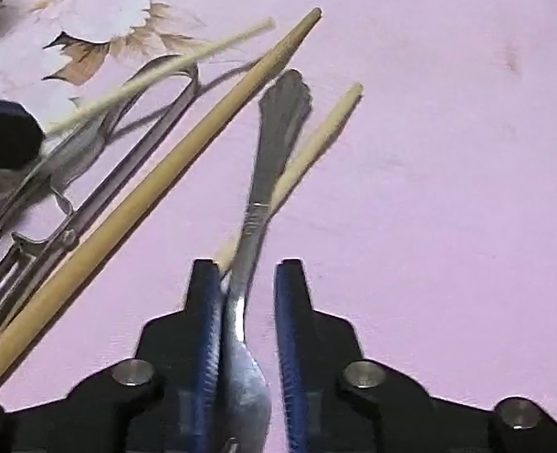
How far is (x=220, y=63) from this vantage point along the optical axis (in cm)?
20.3

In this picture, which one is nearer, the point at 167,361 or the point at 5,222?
the point at 167,361

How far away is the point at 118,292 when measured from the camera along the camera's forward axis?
13.9cm

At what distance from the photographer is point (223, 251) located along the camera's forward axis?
0.488ft

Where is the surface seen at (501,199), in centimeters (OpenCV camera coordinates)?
(7.8, -0.7, 16.7)

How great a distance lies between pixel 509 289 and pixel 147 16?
0.193 meters

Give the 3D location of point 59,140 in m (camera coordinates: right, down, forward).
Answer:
(-0.080, -0.030, 0.173)

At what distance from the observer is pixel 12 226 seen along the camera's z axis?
149 millimetres

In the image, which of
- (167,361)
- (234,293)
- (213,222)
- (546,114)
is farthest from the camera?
(546,114)

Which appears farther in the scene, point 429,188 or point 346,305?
point 429,188

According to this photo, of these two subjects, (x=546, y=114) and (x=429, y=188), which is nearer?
(x=429, y=188)

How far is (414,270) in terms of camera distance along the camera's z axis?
149 millimetres

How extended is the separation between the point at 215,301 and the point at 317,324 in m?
0.023

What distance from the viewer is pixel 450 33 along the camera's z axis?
9.00 inches

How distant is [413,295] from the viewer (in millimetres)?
144

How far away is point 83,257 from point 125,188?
3.0 centimetres

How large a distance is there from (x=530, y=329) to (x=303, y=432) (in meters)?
0.093

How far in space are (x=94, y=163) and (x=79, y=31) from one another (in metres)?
0.085

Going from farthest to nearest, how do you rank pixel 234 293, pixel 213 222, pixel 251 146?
pixel 251 146 → pixel 213 222 → pixel 234 293

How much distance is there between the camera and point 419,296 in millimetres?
143

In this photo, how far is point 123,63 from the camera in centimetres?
20.1

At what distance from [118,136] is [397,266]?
0.106 m

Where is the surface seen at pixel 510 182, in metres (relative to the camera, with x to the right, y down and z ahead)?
(0.084, -0.014, 0.172)
